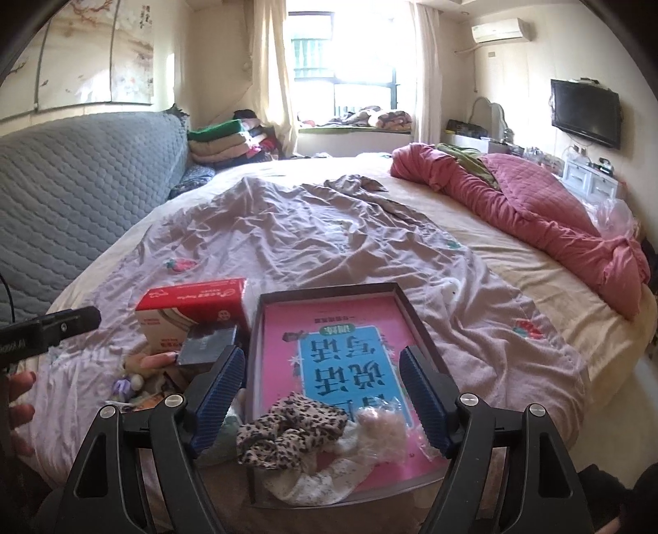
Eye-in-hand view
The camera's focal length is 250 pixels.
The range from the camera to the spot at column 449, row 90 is 88.3 inches.
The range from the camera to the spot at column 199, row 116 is 81.7 inches.
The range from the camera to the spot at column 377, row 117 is 100.2 inches.
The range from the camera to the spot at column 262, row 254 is 21.8 inches.
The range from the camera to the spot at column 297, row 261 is 21.0 inches.
